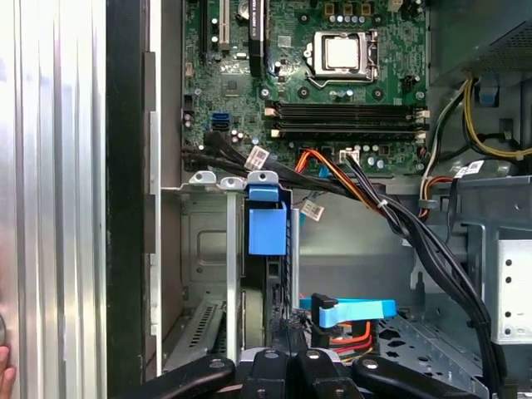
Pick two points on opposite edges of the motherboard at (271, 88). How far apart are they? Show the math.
True span ≈ 24.4 cm
Edges: (184, 88), (426, 88)
Span in the image = 426 - 184 = 242 px
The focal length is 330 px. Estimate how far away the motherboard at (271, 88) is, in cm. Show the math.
Distance = focal length × true span / span in the image = 330 × 24.4 / 242 = 33.3 cm
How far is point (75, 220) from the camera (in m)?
0.341
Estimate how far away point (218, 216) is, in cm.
34.1
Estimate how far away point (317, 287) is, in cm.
34.9
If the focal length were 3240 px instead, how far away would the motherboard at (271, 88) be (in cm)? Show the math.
Distance = focal length × true span / span in the image = 3240 × 24.4 / 242 = 326.7 cm
